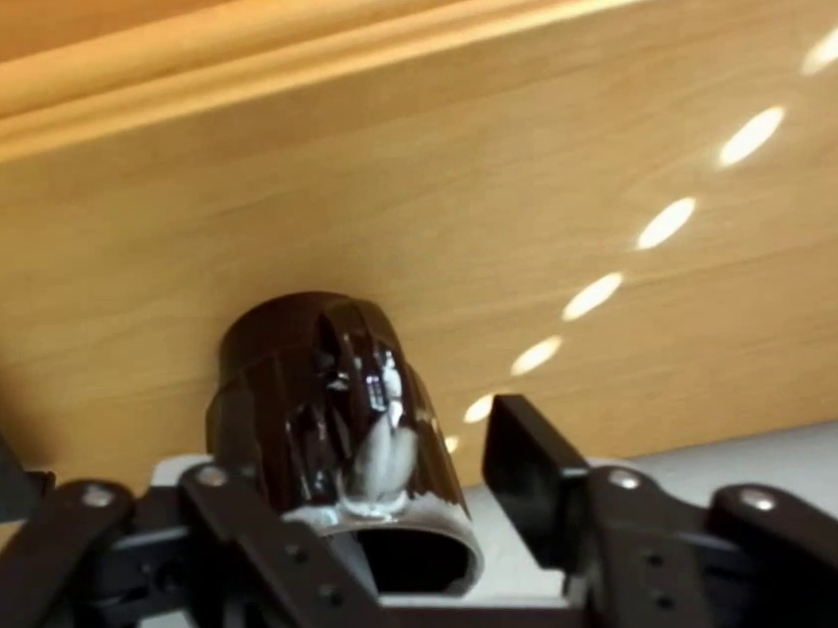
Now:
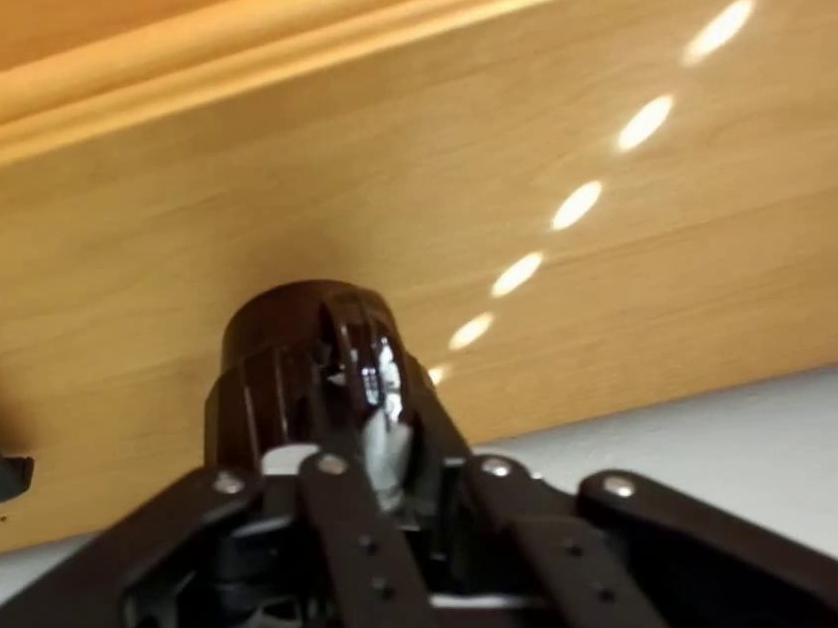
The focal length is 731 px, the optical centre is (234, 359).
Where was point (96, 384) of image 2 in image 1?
[128, 396]
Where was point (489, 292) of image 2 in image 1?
[560, 314]
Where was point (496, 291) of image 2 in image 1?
[568, 313]
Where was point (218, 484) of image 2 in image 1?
on the gripper
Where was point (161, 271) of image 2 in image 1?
[210, 276]
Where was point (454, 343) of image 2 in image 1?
[516, 368]
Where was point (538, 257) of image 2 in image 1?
[617, 278]
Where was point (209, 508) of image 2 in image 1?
on the gripper
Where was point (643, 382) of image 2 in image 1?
[708, 418]
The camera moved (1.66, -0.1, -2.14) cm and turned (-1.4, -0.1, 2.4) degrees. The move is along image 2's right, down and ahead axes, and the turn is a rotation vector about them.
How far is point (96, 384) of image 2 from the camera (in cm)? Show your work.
Match in image 1: (128, 396)
Lens distortion: small
With the camera's turn undone = (128, 396) rotated by (1.4, 0.1, -2.4) degrees = (131, 382)
Shift in x = 131 - 96 = 35 px
Pixels from centre = 131 - 234 = -103 px
Depth = (focal length * move right - pixels from centre * move ahead) / shift = (731 * 1.66 - (-103) * (-2.14)) / 35 = (1213.46 - 220.42) / 35 = 993.04 / 35 = 28.4 cm
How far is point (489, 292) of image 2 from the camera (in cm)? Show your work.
Match in image 1: (560, 314)
Lens distortion: small
With the camera's turn undone = (560, 314) rotated by (1.4, 0.1, -2.4) degrees = (560, 282)
Shift in x = 560 - 489 = 71 px
Pixels from centre = 560 - 234 = 326 px
Depth = (focal length * move right - pixels from centre * move ahead) / shift = (731 * 1.66 - 326 * (-2.14)) / 71 = (1213.46 - (-697.64)) / 71 = 1911.1 / 71 = 26.9 cm
